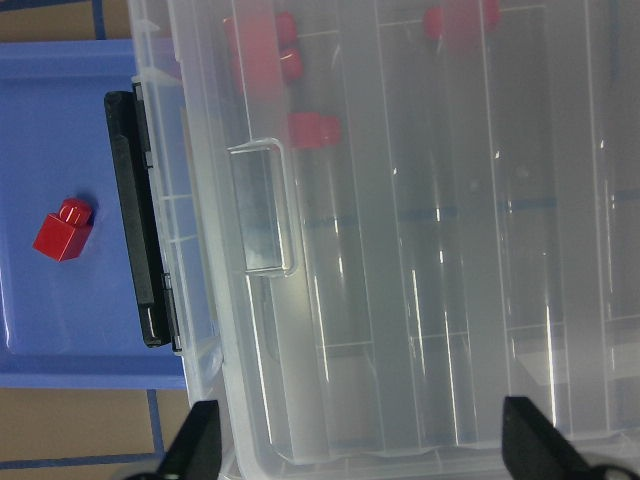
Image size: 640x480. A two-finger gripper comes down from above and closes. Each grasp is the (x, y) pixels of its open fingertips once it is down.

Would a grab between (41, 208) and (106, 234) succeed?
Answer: Yes

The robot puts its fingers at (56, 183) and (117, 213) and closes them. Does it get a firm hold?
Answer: No

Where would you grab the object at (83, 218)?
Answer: [[40, 222], [95, 250]]

